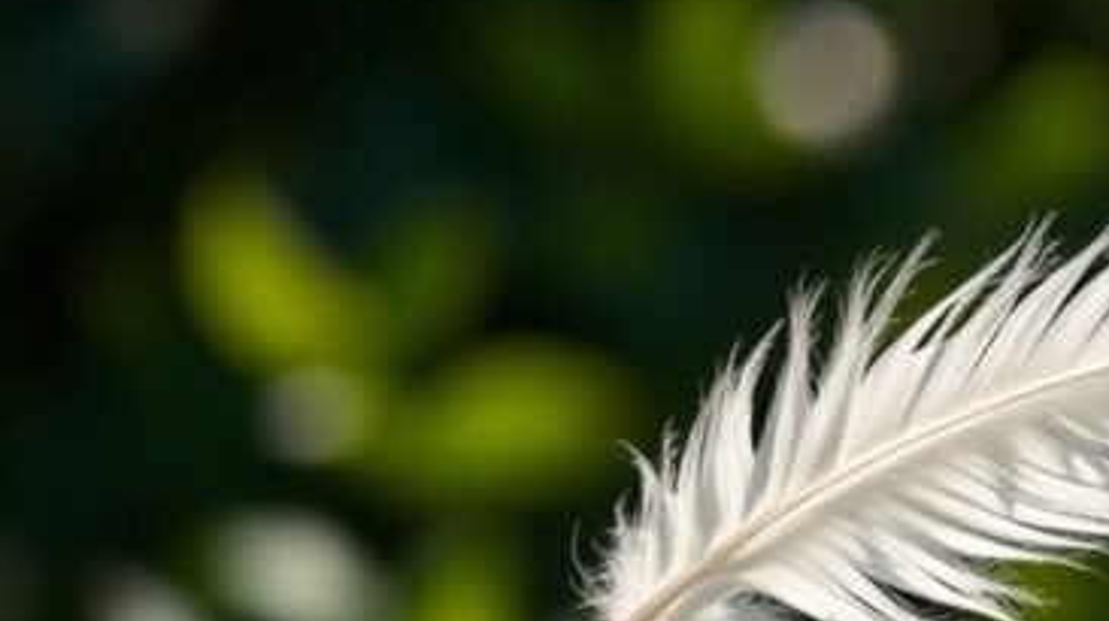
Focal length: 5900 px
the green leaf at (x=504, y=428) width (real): 0.016 m.
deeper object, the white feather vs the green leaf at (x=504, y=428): The green leaf.
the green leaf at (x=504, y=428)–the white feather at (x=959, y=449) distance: 0.161 m.
